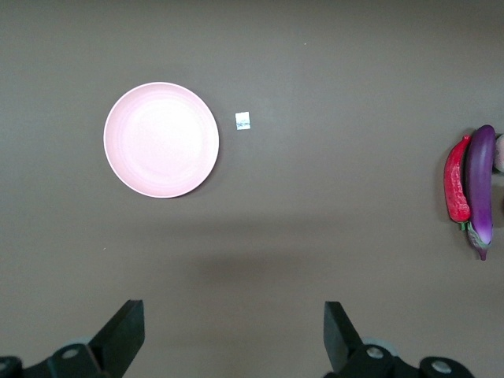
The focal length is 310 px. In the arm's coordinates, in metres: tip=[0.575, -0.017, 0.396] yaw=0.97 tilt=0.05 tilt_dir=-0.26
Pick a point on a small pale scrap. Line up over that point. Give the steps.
Small pale scrap: pixel (242, 117)
Where the gripper would land: (245, 197)
Gap right in the image ≈ -0.003 m
Gap up in the image ≈ 0.144 m
Image right, in the arm's axes = (cos(yaw), sin(yaw)) = (cos(0.97), sin(0.97)) = (0.565, 0.825)
Image up, in the arm's axes = (-sin(yaw), cos(yaw)) = (-0.825, 0.565)
Move = gap right × image right + gap up × image up = -0.003 × (0.565, 0.825) + 0.144 × (-0.825, 0.565) = (-0.120, 0.079) m
Goal = tip + move = (0.575, -0.017) + (-0.120, 0.079) = (0.455, 0.062) m
Distance to move = √((-0.120)² + 0.079²) = 0.144 m
Lined up before moving (within 0.02 m)? 0.144 ≥ 0.02, so no
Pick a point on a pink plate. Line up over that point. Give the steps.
Pink plate: pixel (160, 134)
Where the gripper would land: (245, 197)
Gap right in the image ≈ -0.149 m
Gap up in the image ≈ 0.118 m
Image right, in the arm's axes = (cos(yaw), sin(yaw)) = (cos(0.97), sin(0.97)) = (0.565, 0.825)
Image up, in the arm's axes = (-sin(yaw), cos(yaw)) = (-0.825, 0.565)
Move = gap right × image right + gap up × image up = -0.149 × (0.565, 0.825) + 0.118 × (-0.825, 0.565) = (-0.182, -0.056) m
Goal = tip + move = (0.575, -0.017) + (-0.182, -0.056) = (0.393, -0.073) m
Distance to move = √((-0.182)² + (-0.056)²) = 0.190 m
Lined up before moving (within 0.02 m)? 0.190 ≥ 0.02, so no
